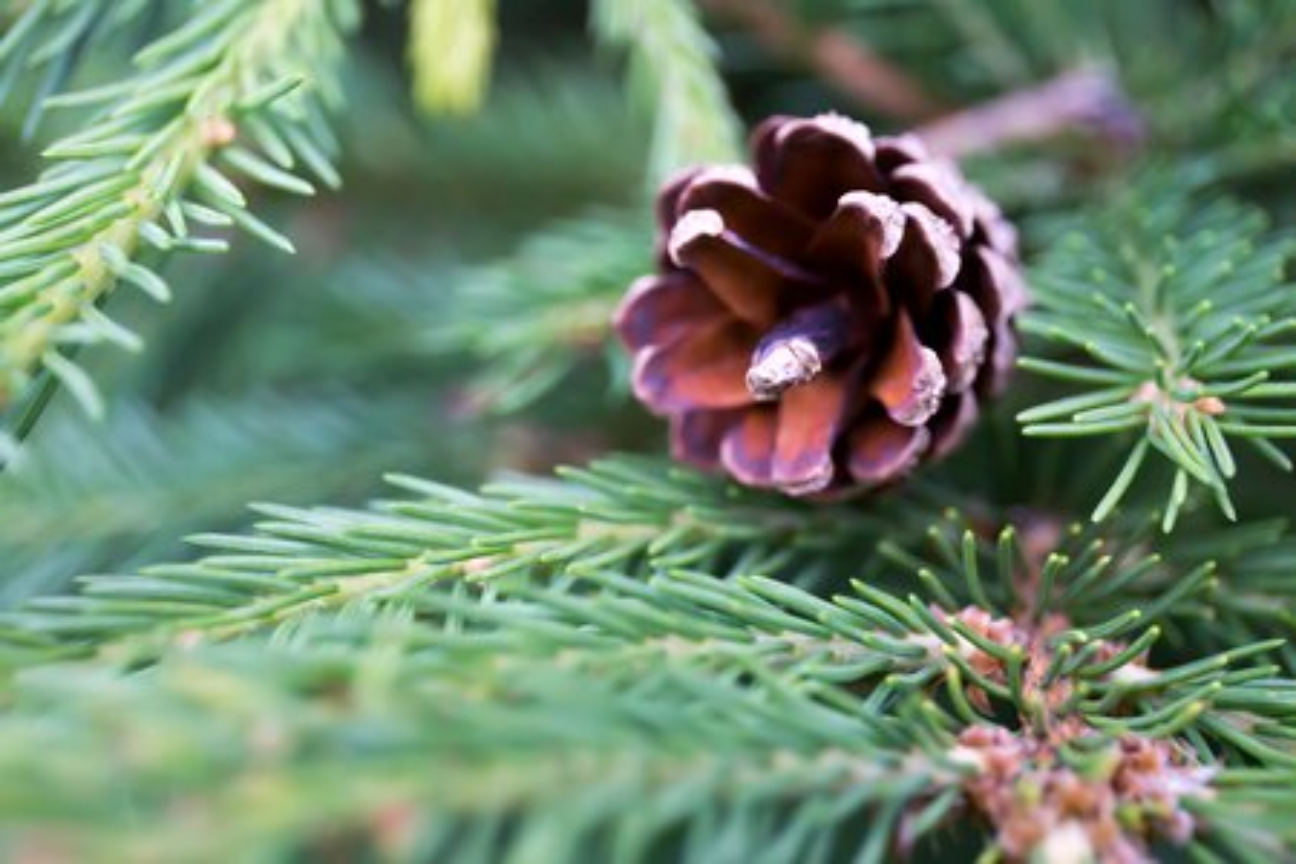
I'm curious how wide the brown pine cone seen at (825, 309) is. (Unit: m) 0.042
What's the camera depth reading for the brown pine cone seen at (825, 309) in m? 0.220
